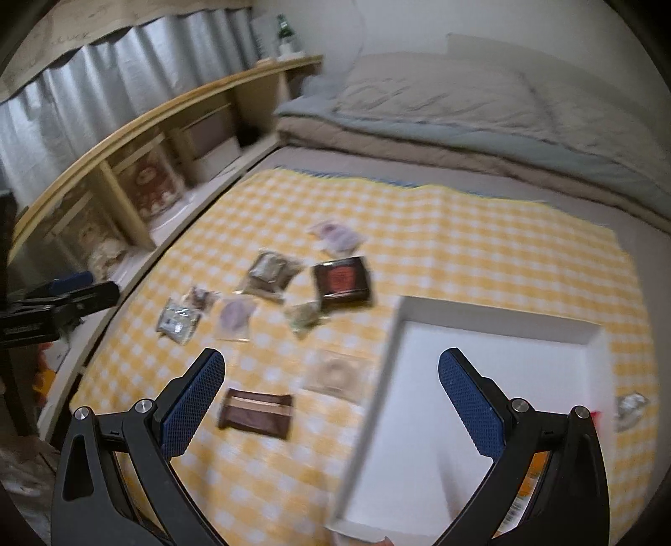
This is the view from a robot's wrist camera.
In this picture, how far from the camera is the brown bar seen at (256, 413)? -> 26.0 cm
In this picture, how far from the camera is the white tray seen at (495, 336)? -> 27.2 cm
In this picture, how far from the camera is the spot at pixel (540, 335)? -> 24.5 cm
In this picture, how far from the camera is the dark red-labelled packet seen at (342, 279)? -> 35.6 cm
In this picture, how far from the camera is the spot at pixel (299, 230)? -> 47.1 cm
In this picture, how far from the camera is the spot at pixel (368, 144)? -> 66.2 cm
